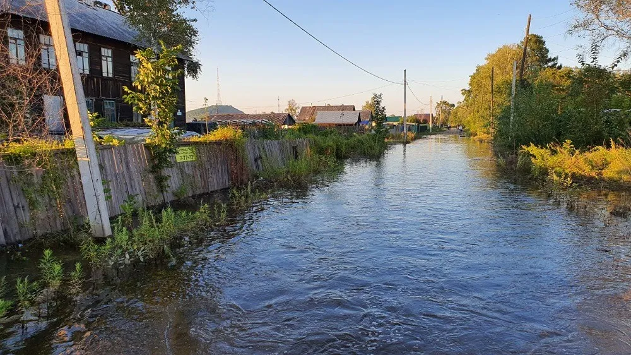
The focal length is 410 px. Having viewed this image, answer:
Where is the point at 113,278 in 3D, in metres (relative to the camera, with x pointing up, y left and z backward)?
(-1.41, 2.81, -5.69)

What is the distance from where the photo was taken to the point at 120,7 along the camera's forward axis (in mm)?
31062

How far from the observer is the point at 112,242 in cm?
671

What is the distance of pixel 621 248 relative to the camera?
6836mm

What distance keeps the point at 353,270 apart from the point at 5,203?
561 centimetres

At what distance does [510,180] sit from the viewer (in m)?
15.5

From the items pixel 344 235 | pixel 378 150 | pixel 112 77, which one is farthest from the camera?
pixel 378 150

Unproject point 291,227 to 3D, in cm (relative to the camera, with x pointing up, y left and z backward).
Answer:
(-108, 51, -879)

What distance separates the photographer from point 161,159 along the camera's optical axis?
9.94m

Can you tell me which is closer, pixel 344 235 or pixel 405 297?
pixel 405 297

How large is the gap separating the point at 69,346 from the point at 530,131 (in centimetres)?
2177

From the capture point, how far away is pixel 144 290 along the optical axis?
17.5ft

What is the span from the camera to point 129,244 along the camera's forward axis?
623 cm

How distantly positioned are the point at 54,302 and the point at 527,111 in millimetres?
21856

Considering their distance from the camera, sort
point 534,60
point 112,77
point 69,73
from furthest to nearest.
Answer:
1. point 534,60
2. point 112,77
3. point 69,73

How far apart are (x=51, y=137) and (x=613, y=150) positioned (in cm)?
1591

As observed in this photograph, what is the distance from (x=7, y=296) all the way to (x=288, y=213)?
19.9ft

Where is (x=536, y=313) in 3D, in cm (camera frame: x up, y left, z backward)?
(-153, -248, -460)

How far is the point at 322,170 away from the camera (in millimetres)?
19328

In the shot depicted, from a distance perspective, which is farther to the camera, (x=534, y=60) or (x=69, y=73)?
(x=534, y=60)

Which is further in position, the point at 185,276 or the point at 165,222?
the point at 165,222

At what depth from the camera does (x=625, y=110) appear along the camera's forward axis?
54.0 ft

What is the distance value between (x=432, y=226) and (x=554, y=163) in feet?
29.1
